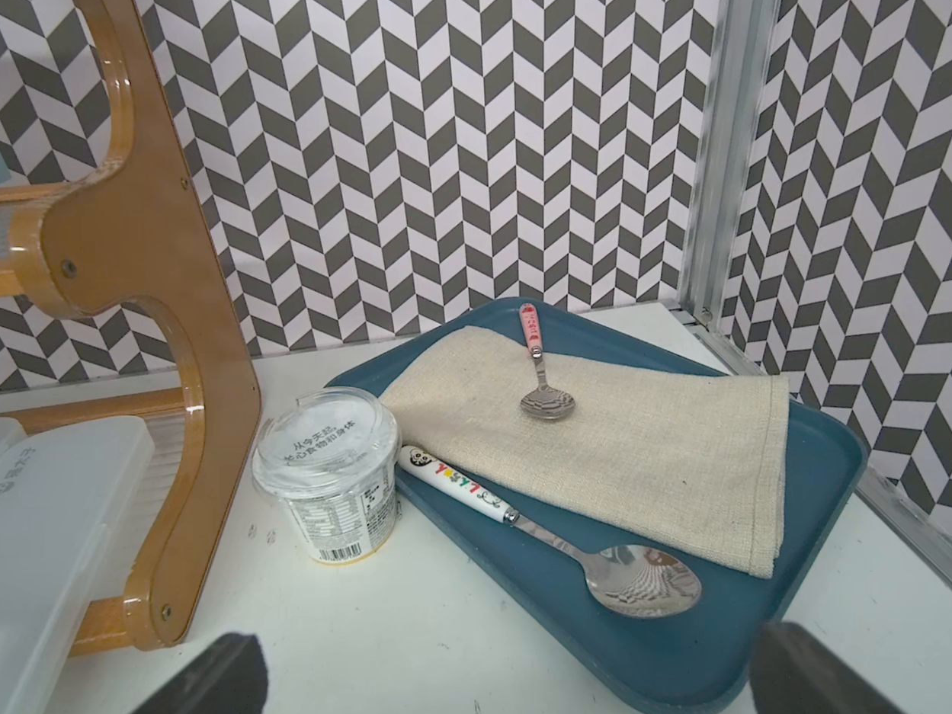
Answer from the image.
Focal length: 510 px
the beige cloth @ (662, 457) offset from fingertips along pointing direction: 168 millimeters.
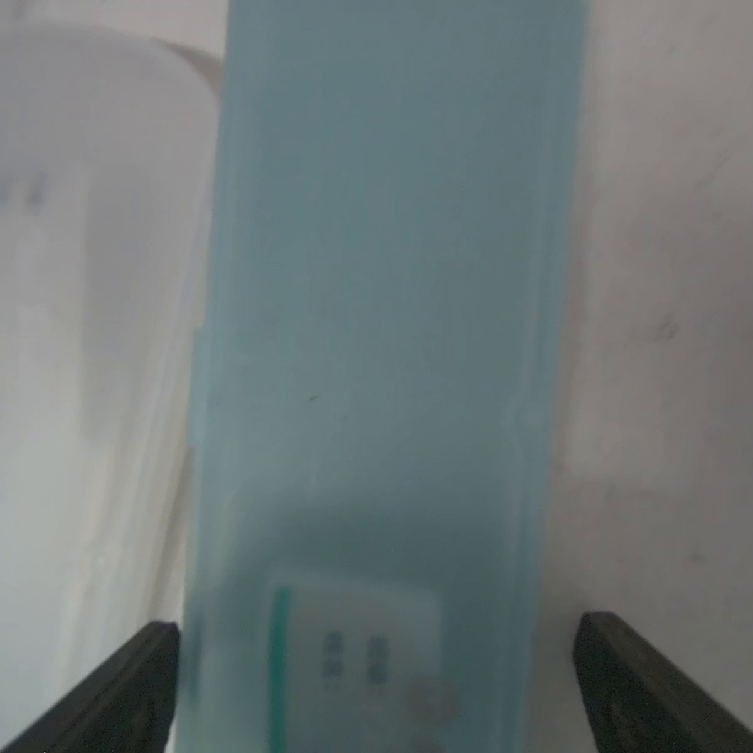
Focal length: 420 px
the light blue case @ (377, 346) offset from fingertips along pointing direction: 29 millimeters.
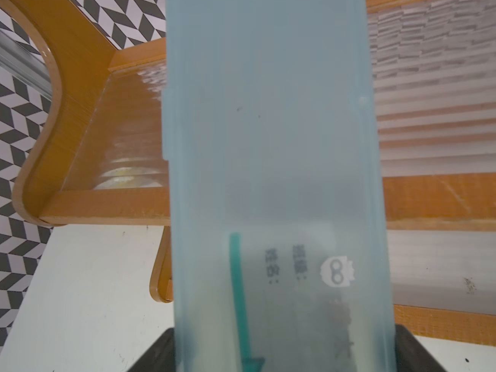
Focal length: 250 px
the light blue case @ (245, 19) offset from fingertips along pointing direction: 52 millimeters.
